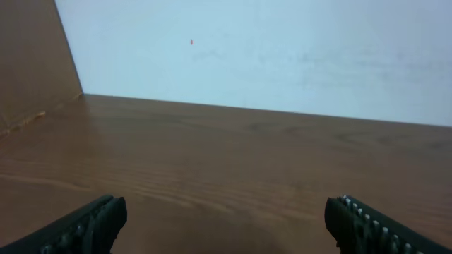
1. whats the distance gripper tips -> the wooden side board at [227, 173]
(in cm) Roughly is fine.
Around 31 cm, I'd say.
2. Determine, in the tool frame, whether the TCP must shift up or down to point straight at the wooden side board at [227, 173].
Move the gripper down.
